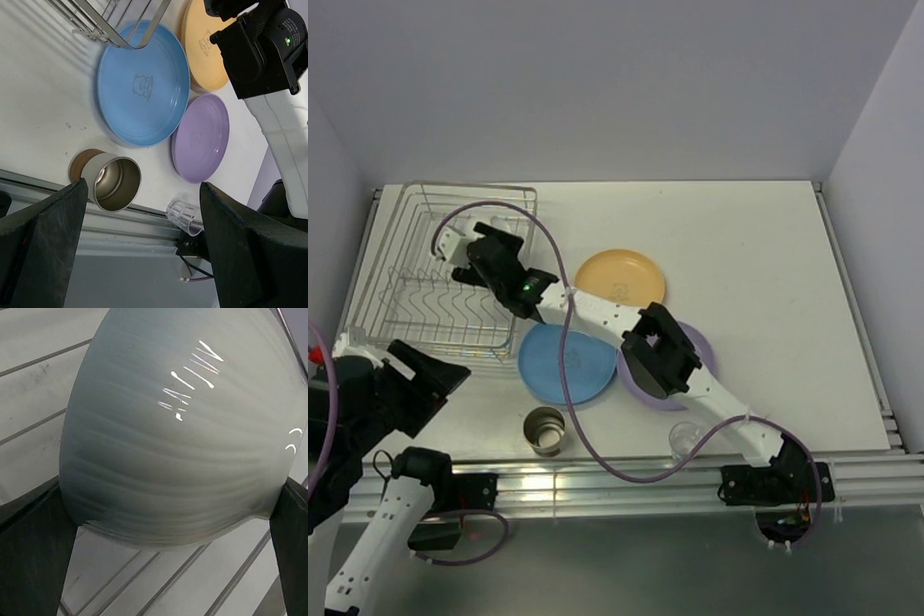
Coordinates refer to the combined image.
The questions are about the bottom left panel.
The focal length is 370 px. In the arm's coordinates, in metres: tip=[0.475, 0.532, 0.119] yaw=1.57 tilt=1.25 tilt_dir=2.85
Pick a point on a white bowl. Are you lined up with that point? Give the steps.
White bowl: at (179, 406)
Going straight down, the gripper lands at: (173, 478)
Error right in the image ≈ -0.035 m
Error up in the image ≈ 0.009 m
Image right, in the arm's axes = (cos(yaw), sin(yaw)) = (cos(1.57), sin(1.57)) = (0.001, 1.000)
Image up, in the arm's axes = (-sin(yaw), cos(yaw)) = (-1.000, 0.001)
Move = error right × image right + error up × image up = -0.035 × (0.001, 1.000) + 0.009 × (-1.000, 0.001) = (-0.009, -0.035) m
Target = tip + move = (0.475, 0.532) + (-0.009, -0.035) = (0.466, 0.497) m
Length of the move = √((-0.009)² + (-0.035)²) = 0.036 m
Lined up (within 0.02 m)? 0.036 ≥ 0.02, so no
